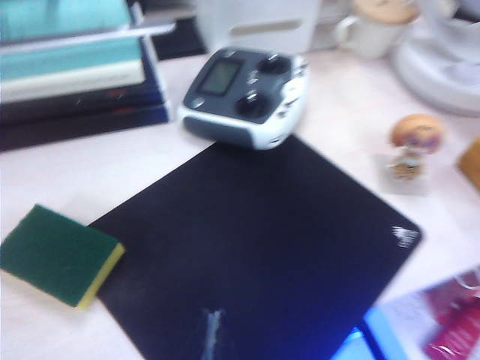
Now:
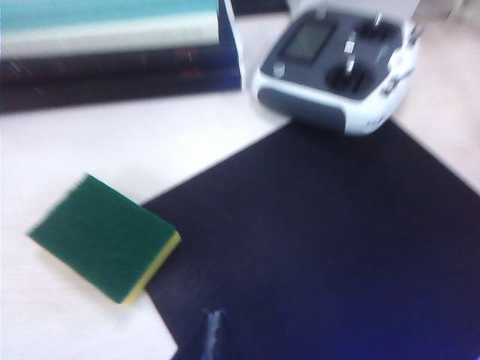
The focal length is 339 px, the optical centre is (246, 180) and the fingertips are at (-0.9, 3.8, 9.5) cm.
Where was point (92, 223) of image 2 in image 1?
[45, 244]
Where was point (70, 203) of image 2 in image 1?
[25, 230]
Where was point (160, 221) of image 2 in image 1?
[104, 236]
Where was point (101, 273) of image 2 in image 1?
[56, 284]
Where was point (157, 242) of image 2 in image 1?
[102, 254]
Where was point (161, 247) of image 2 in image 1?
[107, 257]
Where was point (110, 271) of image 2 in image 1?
[64, 282]
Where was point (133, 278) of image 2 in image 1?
[84, 285]
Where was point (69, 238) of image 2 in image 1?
[25, 259]
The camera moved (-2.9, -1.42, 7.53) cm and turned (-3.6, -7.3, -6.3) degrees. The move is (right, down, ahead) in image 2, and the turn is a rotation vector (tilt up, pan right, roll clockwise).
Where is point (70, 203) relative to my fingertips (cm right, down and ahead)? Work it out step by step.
In image 1: (25, 230)
Lens distortion: small
Corrected for the turn = (25, 230) rotated by (3.6, 7.3, 6.3) degrees = (80, 185)
Disparity in y = 185 − 203 = -18 px
Pixels from centre = 185 − 180 = 5 px
Depth = (focal length × move down − pixels from centre × move ahead) / disparity = (339 × (-1.42) − 5 × 7.53) / (-18) = (-481.38 − 37.65) / (-18) = -519.03 / (-18) = 28.8 cm
Right of the camera ≈ -14.8 cm
Down from the camera ≈ 1.9 cm
Offset = (right, down, depth) − fingertips = (-14.8, 1.9, 28.8) − (-0.9, 3.8, 9.5) = (-13.9, -1.9, 19.3) cm
Would closing now pinch that exact spot? no
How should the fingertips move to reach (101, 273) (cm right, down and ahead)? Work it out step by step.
In image 1: (56, 284)
Lens distortion: small
Corrected for the turn = (56, 284) rotated by (3.6, 7.3, 6.3) degrees = (103, 238)
Disparity in y = 238 − 273 = -35 px
Pixels from centre = 238 − 180 = 58 px
Depth = (focal length × move down − pixels from centre × move ahead) / disparity = (339 × (-1.42) − 58 × 7.53) / (-35) = (-481.38 − 436.74) / (-35) = -918.12 / (-35) = 26.2 cm
Right of the camera = (x − centre x) × depth / focal length = (101 − 246) × 26.2 / 339 = -11.2 cm
Down from the camera = (y − centre y) × depth / focal length = (273 − 180) × 26.2 / 339 = 7.2 cm
Offset = (right, down, depth) − fingertips = (-11.2, 7.2, 26.2) − (-0.9, 3.8, 9.5) = (-10.3, 3.4, 16.7) cm
Would closing now pinch that exact spot? no
